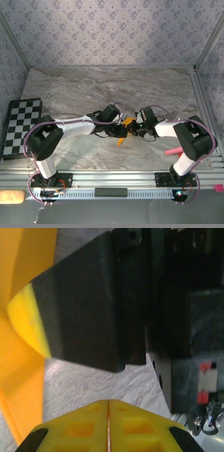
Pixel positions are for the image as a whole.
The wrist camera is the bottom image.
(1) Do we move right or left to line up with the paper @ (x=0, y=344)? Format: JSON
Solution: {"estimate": "left"}
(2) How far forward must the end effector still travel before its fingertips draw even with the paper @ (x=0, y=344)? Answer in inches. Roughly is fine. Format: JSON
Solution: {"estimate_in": 1}
